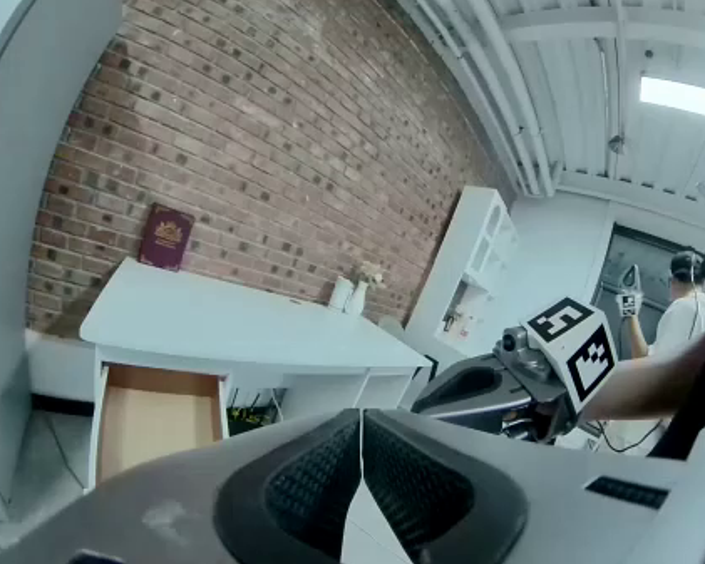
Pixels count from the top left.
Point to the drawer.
(158, 422)
